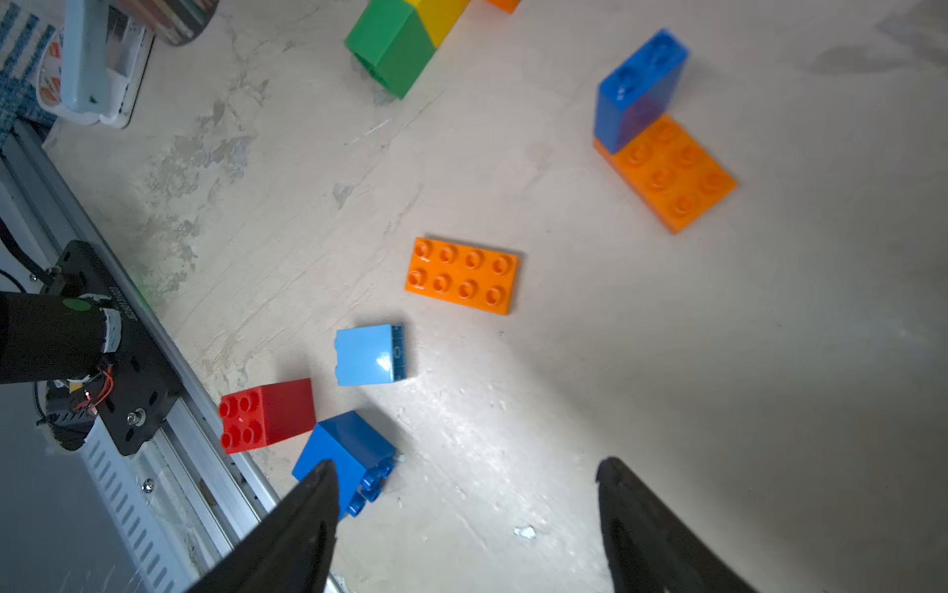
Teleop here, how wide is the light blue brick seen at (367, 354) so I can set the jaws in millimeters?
My estimate is 41 millimeters.

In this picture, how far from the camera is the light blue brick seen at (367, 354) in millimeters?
197 millimeters or so.

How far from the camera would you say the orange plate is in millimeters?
Maybe 166 millimeters.

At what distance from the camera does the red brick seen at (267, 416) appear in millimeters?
190 millimeters, roughly.

